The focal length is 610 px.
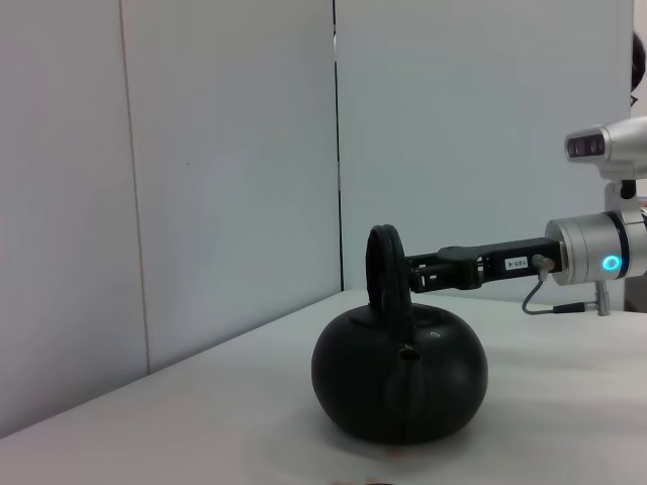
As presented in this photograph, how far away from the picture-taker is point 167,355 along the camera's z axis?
67.4 cm

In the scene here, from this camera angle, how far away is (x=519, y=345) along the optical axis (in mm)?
680

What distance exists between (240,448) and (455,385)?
0.550 ft

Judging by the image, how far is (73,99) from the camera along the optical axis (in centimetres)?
56.4

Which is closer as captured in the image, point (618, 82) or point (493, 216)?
point (618, 82)

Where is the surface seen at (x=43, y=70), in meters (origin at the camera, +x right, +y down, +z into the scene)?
(-0.236, -0.151, 0.538)

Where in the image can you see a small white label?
[516, 265]

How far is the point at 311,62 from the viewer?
0.902 m

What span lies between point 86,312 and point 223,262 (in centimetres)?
20.0

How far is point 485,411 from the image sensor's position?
19.97 inches

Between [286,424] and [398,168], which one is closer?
[286,424]

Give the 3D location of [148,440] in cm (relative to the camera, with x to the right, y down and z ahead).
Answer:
(-13.1, 15.2, 48.4)

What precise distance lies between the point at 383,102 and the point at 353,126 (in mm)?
61

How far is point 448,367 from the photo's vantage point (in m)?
0.417

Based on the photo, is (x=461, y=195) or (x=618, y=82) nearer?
(x=618, y=82)

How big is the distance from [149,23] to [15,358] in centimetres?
35.2

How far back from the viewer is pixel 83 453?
1.530 ft

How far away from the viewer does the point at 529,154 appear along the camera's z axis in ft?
2.753
